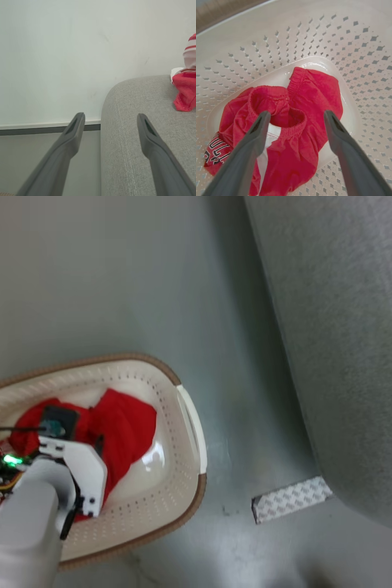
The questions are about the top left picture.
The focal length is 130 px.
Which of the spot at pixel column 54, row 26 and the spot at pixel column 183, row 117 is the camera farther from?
That's the spot at pixel column 54, row 26.
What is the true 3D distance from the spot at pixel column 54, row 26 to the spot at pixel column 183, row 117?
roughly 0.463 m
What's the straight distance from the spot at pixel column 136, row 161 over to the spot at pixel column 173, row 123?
Around 0.085 m, point to point.
